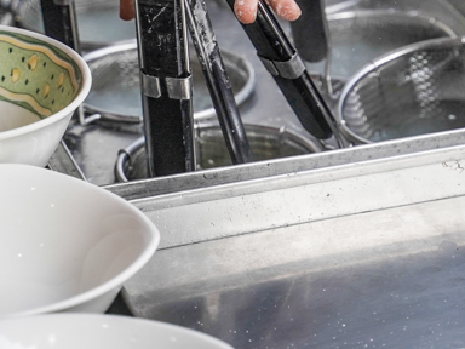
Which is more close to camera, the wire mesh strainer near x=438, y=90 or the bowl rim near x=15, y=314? the bowl rim
